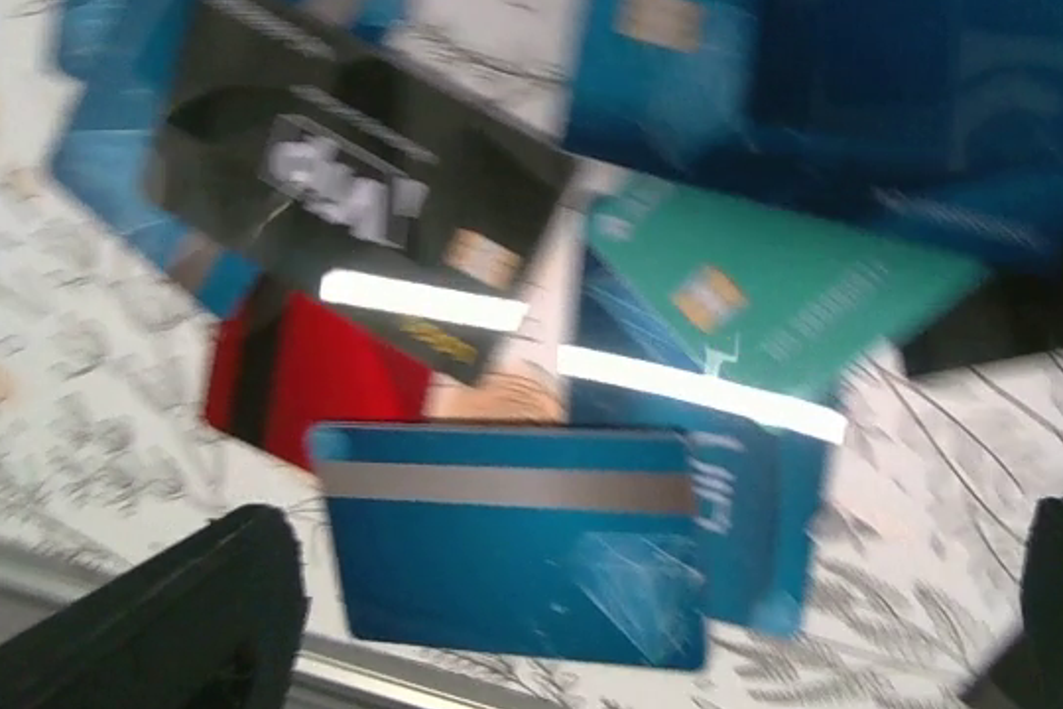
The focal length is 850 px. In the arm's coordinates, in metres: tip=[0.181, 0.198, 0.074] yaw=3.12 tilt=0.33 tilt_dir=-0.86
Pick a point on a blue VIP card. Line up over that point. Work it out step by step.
Blue VIP card: at (514, 542)
Where the gripper would land: (755, 360)
Offset right in the picture ≈ -0.050 m
Offset up in the picture ≈ -0.044 m
Picture right, in the arm's axes = (cos(yaw), sin(yaw)) = (cos(3.12), sin(3.12)) = (-1.000, 0.022)
Picture up, in the arm's axes = (-sin(yaw), cos(yaw)) = (-0.022, -1.000)
Move = offset right * picture right + offset up * picture up = -0.050 * (-1.000, 0.022) + (-0.044) * (-0.022, -1.000) = (0.051, 0.043) m
New position = tip + move = (0.181, 0.198) + (0.051, 0.043) = (0.232, 0.241) m
Length of the move = sqrt(0.051^2 + 0.043^2) = 0.067 m
Already lined up (within 0.02 m)? 0.067 >= 0.02, so no
